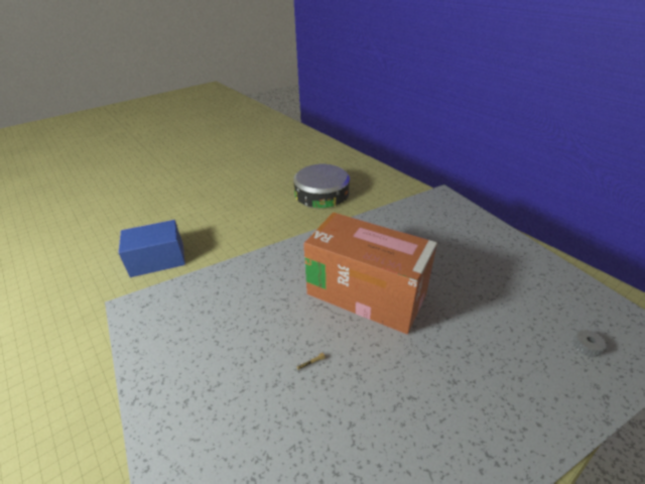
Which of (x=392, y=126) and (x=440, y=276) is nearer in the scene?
(x=440, y=276)

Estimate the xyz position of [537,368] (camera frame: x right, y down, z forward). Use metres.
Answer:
(0.199, 0.117, 0.355)

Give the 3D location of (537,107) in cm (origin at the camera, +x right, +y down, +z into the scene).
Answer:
(40.2, -25.1, 71.5)

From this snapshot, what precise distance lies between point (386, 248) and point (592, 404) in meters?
0.22

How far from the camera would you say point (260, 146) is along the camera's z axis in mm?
746

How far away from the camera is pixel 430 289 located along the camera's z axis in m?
0.43

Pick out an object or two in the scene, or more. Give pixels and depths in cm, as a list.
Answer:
- box [369, 269]: 36.1 cm
- can [321, 187]: 55.4 cm
- gear [589, 343]: 36.3 cm

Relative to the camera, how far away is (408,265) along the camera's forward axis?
35.6cm

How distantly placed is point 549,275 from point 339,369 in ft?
0.91

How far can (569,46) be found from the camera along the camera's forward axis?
2.090 ft

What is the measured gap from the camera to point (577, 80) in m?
0.65

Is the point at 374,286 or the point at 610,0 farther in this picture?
the point at 610,0

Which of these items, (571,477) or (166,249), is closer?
(571,477)

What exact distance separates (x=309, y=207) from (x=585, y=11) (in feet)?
1.75

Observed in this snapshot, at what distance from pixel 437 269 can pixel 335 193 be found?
0.18 meters

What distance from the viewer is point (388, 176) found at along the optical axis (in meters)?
0.64

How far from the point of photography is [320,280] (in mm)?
407

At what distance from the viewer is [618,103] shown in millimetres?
616
